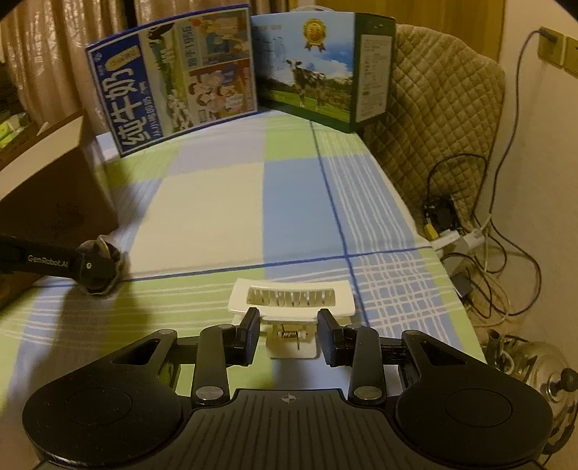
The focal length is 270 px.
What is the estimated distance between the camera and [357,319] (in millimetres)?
204

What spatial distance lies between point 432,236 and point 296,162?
0.470 meters

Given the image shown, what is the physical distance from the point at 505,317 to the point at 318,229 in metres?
0.556

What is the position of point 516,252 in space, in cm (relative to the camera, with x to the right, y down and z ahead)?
(59.4, 0.9, 52.1)

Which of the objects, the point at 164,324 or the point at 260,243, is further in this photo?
the point at 260,243

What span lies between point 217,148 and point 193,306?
27.5cm

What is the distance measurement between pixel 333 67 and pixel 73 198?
392 mm

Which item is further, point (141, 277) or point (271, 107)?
point (271, 107)

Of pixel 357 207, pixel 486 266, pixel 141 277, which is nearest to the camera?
pixel 141 277

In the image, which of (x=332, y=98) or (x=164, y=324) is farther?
(x=332, y=98)

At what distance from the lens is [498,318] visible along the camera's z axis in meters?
0.483

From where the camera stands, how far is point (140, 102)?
361 millimetres

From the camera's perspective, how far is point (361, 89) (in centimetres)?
35.8

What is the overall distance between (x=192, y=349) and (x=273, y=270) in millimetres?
154

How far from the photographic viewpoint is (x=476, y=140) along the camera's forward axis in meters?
0.543

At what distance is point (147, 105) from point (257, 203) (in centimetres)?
29.3

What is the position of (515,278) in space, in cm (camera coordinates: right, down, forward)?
(59.9, 7.7, 52.6)

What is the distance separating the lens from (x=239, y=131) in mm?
432

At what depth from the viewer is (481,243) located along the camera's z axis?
0.477 metres

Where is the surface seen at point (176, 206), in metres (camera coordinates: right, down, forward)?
(-0.136, -0.052, 0.304)

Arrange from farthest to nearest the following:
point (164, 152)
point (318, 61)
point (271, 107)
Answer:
point (271, 107) → point (164, 152) → point (318, 61)

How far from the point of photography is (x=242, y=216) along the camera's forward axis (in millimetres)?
286

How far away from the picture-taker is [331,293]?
17.2cm
